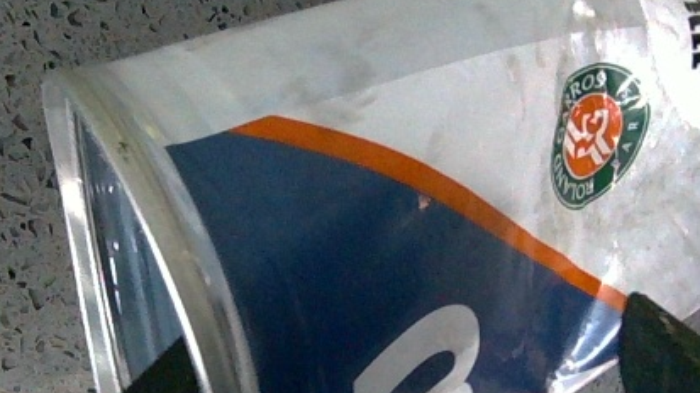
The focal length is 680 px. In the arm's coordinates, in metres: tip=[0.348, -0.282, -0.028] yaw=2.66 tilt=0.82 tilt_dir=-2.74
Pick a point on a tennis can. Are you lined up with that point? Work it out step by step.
Tennis can: pixel (466, 204)
Going straight down, the gripper lands at: (423, 321)
Offset right in the picture ≈ 0.002 m
Offset up in the picture ≈ 0.018 m
Picture right, in the arm's axes = (cos(yaw), sin(yaw)) = (cos(2.66), sin(2.66)) = (-0.886, 0.463)
Picture up, in the arm's axes = (-sin(yaw), cos(yaw)) = (-0.463, -0.886)
Move = offset right × picture right + offset up × picture up = 0.002 × (-0.886, 0.463) + 0.018 × (-0.463, -0.886) = (-0.010, -0.015) m
New position = tip + move = (0.348, -0.282) + (-0.010, -0.015) = (0.338, -0.297) m
Length of the move = √((-0.010)² + (-0.015)²) = 0.018 m
Lined up (within 0.02 m)? 0.018 < 0.02, so yes
